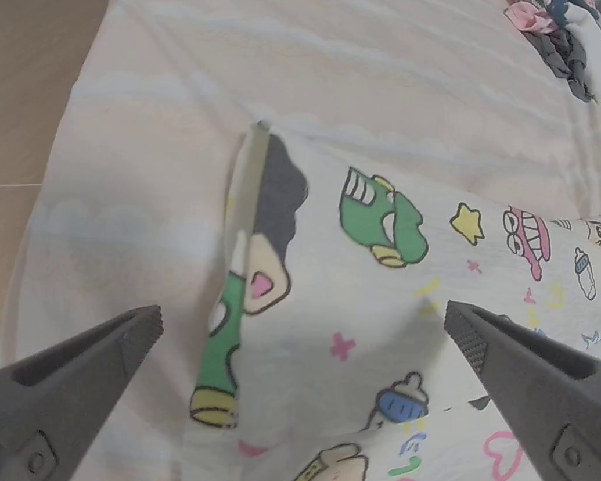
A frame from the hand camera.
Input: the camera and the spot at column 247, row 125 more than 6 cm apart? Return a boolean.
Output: True
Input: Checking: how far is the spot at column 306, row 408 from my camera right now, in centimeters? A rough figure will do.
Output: 8 cm, roughly.
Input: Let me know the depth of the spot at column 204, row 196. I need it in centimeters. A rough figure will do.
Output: 12 cm, roughly.
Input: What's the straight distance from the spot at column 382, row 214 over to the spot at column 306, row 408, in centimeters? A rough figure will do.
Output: approx 8 cm
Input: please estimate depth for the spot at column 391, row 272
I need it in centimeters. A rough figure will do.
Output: Depth: 11 cm.
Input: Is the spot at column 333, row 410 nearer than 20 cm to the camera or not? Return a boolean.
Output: True
